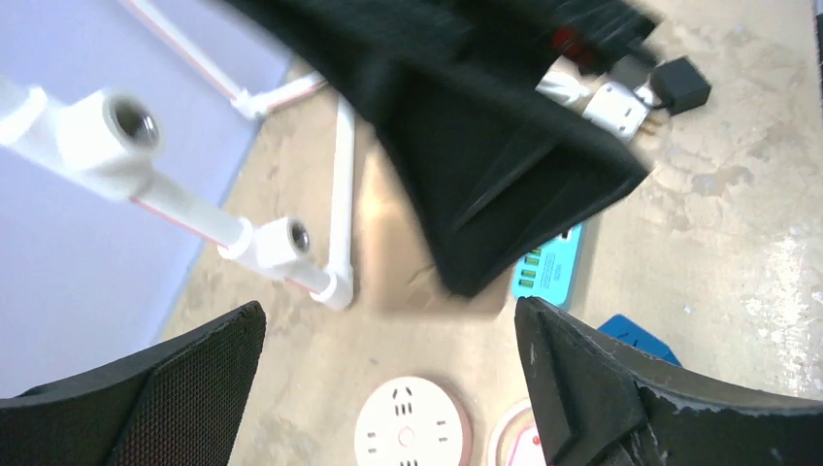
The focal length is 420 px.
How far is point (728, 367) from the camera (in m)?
0.316
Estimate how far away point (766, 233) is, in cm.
34.6
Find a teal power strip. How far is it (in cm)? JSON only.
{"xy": [543, 271], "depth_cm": 37.3}
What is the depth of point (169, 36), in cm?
55.7
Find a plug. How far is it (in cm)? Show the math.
Location: (681, 87)
Endpoints: (663, 64), (695, 107)
Size in pixels = √((695 − 663)² + (107 − 64)²) = 54 px
Actual size ≈ 5.4 cm
Depth = focal length × actual size ÷ size in pixels = 420 × 5.4 ÷ 54 = 42.0 cm
